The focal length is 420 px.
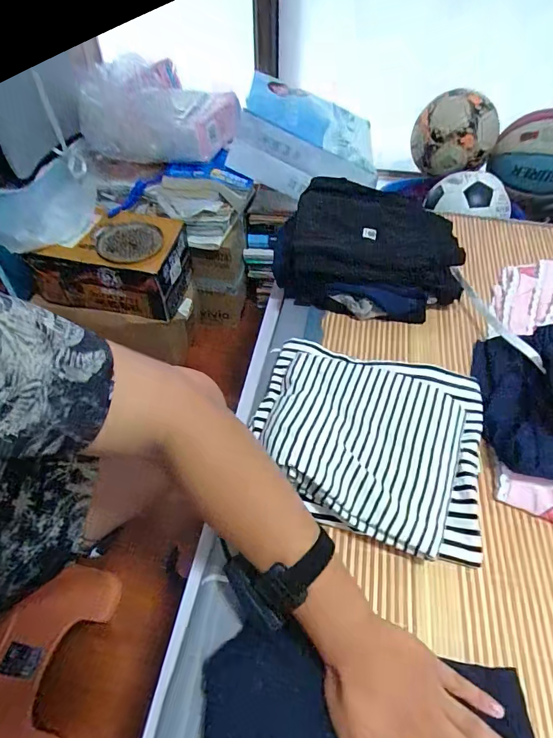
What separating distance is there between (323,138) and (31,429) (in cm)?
99.5

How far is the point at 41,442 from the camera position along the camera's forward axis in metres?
0.272

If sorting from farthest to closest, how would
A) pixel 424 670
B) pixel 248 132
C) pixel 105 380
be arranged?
pixel 248 132, pixel 424 670, pixel 105 380

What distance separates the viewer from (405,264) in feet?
2.141

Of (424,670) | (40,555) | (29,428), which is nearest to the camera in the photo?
(29,428)

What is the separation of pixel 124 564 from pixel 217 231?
75.8cm

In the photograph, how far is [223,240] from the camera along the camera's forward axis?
1016 millimetres

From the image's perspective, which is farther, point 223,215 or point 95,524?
point 223,215

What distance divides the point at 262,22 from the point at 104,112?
0.565 metres

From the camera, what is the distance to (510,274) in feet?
2.327

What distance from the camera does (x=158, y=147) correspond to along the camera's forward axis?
964 millimetres

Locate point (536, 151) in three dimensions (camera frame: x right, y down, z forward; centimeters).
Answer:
(60.9, -50.9, 97.7)

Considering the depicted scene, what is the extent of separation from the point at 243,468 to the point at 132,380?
113 mm

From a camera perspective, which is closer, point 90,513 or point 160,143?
point 90,513

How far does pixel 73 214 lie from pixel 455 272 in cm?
81.3

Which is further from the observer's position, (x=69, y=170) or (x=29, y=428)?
(x=69, y=170)

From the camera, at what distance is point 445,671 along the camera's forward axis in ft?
1.168

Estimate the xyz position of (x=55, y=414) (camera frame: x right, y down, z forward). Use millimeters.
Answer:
(-141, 29, 266)

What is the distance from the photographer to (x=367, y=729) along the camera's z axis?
1.041ft

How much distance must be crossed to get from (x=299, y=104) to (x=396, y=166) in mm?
432

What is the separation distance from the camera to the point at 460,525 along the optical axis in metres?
0.442

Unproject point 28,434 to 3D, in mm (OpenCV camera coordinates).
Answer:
(-157, 41, 264)

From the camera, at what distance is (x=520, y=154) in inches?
38.97
